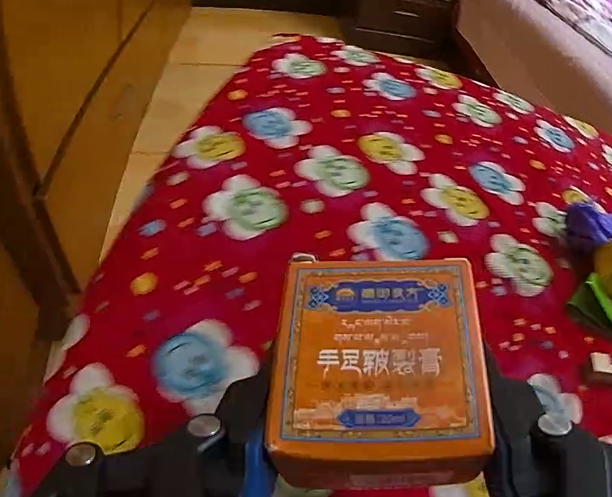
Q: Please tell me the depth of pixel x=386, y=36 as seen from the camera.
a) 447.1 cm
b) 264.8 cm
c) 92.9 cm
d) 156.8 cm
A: d
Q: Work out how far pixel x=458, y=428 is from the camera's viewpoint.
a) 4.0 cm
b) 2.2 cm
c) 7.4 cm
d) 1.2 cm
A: c
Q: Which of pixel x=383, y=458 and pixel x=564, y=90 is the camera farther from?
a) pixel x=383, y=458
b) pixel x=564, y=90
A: b
